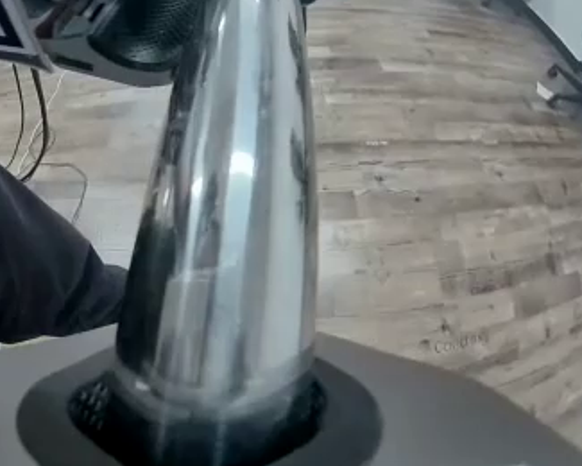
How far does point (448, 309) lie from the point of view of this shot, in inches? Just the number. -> 33.8
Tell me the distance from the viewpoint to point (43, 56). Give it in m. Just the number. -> 0.070
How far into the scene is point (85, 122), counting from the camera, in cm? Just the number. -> 91.8
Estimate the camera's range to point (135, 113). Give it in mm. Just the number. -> 958
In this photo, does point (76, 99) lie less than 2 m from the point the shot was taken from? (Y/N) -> Y.
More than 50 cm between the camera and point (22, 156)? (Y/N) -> Y.
